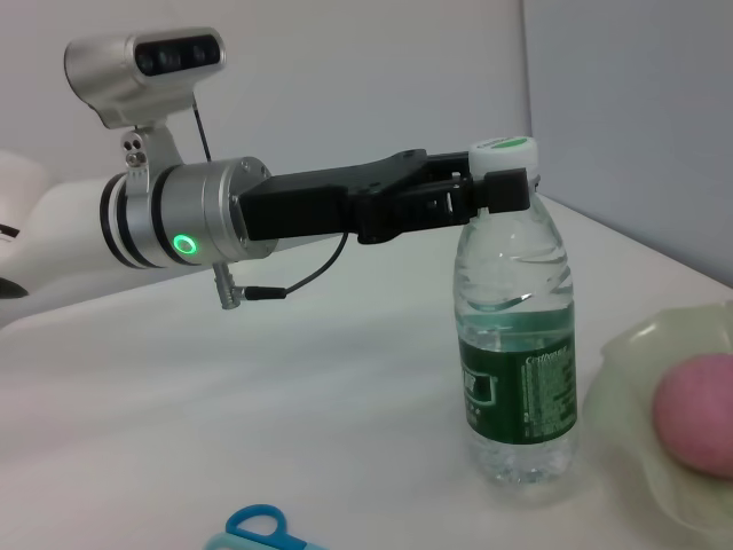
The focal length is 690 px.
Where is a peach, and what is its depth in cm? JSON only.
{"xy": [695, 413], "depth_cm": 35.5}
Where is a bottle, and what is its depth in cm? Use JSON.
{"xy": [514, 344], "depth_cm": 33.0}
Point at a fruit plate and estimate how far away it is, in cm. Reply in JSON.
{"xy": [641, 379], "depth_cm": 39.9}
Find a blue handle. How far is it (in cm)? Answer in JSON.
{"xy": [258, 529], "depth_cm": 38.7}
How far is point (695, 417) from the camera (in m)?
0.355
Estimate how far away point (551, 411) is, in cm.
34.3
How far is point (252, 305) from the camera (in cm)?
64.5
